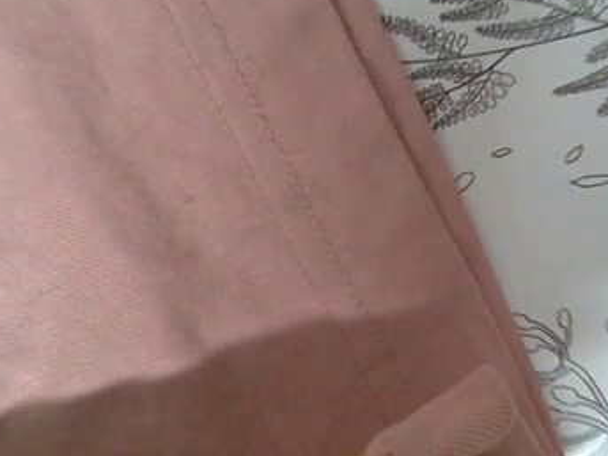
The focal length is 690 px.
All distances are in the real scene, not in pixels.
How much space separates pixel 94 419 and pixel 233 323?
0.112 feet

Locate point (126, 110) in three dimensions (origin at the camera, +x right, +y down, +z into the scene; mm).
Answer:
(-31, -21, 127)

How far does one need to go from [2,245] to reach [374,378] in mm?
73

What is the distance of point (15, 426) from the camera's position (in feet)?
0.458

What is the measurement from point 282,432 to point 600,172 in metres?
0.074

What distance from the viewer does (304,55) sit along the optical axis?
12.0cm

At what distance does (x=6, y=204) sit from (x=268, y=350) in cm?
5.5

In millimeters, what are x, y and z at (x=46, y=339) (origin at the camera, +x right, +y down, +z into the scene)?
(-48, 21, 135)

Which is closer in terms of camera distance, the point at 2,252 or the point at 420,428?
the point at 420,428

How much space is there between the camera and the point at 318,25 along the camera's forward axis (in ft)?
0.392

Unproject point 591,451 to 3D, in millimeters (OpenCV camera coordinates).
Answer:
(54, 42, 125)

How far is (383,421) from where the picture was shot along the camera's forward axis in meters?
0.125

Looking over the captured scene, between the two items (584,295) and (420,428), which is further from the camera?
(584,295)

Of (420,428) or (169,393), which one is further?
(169,393)

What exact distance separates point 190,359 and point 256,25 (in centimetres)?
6.1

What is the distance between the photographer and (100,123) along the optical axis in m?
0.128

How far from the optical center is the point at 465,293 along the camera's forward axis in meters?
0.120

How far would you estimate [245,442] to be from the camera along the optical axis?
13.2 cm

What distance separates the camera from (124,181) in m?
0.128

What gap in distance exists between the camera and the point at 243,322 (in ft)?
0.420
